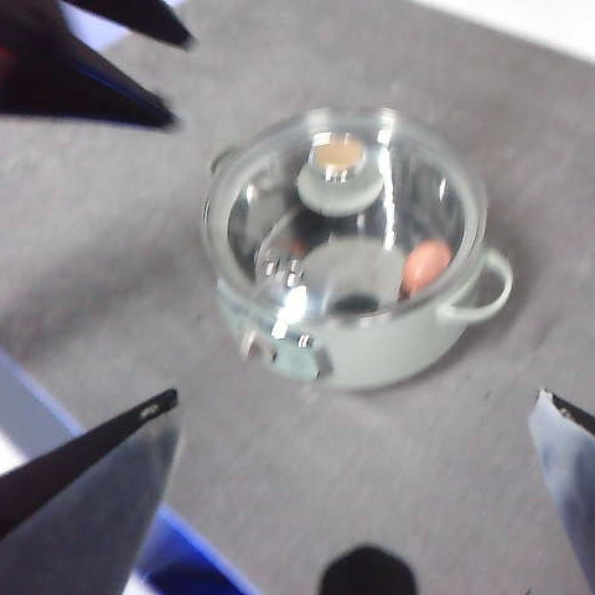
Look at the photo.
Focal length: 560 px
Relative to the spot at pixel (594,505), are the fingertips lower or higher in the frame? higher
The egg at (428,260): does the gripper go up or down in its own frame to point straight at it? down
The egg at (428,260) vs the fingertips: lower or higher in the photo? higher
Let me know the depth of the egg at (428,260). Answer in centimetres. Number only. 50.1
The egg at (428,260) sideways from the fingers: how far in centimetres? 6.3 to the right
